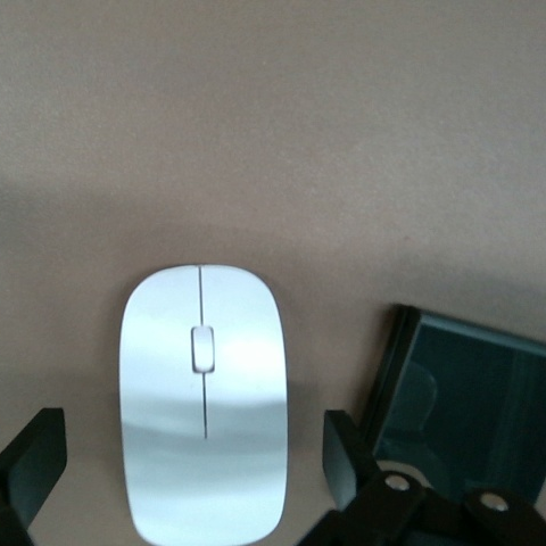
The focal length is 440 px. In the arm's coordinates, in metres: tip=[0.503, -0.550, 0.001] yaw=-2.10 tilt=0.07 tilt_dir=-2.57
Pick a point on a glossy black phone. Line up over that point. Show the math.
Glossy black phone: pixel (476, 403)
Where the gripper would land: (195, 444)
Offset right in the image ~ 0.104 m
Offset up in the image ~ 0.014 m
Image right, in the arm's axes = (cos(yaw), sin(yaw)) = (cos(-2.10), sin(-2.10)) = (-0.505, -0.863)
Image up, in the arm's axes = (-sin(yaw), cos(yaw)) = (0.863, -0.505)
Move = offset right * image right + offset up * image up = 0.104 * (-0.505, -0.863) + 0.014 * (0.863, -0.505) = (-0.040, -0.097) m
Goal = tip + move = (0.503, -0.550) + (-0.040, -0.097) = (0.463, -0.647) m
Length of the move = sqrt((-0.040)**2 + (-0.097)**2) = 0.105 m
Lined up before moving (within 0.02 m)? 0.105 >= 0.02, so no
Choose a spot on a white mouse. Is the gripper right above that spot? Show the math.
White mouse: pixel (203, 398)
Where the gripper would land: (195, 444)
Offset right in the image ~ 0.004 m
Offset up in the image ~ 0.022 m
Image right, in the arm's axes = (cos(yaw), sin(yaw)) = (cos(-2.10), sin(-2.10)) = (-0.505, -0.863)
Image up, in the arm's axes = (-sin(yaw), cos(yaw)) = (0.863, -0.505)
Move = offset right * image right + offset up * image up = 0.004 * (-0.505, -0.863) + 0.022 * (0.863, -0.505) = (0.017, -0.015) m
Goal = tip + move = (0.503, -0.550) + (0.017, -0.015) = (0.520, -0.565) m
Length of the move = sqrt(0.017**2 + (-0.015)**2) = 0.023 m
Lined up (within 0.02 m)? 0.023 >= 0.02, so no
